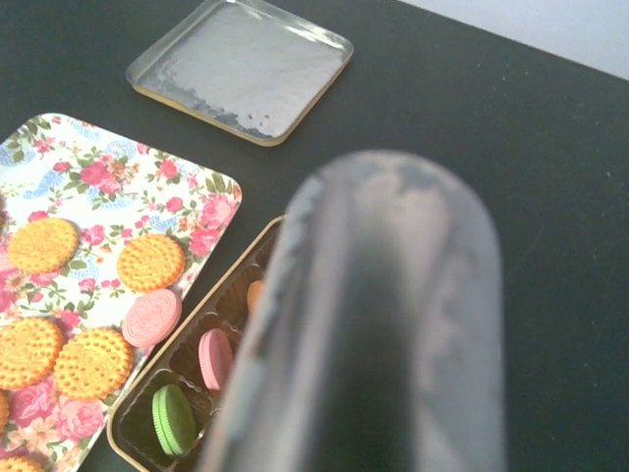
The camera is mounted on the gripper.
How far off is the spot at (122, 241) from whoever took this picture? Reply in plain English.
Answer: It's roughly 35.7cm from the lens.
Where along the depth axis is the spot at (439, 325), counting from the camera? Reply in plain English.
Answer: Roughly 31.5cm from the viewpoint.
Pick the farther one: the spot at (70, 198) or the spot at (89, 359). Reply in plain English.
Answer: The spot at (70, 198) lies farther out.
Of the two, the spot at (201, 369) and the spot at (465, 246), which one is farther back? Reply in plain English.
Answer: Farther: the spot at (465, 246)
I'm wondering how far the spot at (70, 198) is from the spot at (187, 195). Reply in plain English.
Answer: Somewhere around 9.6cm.
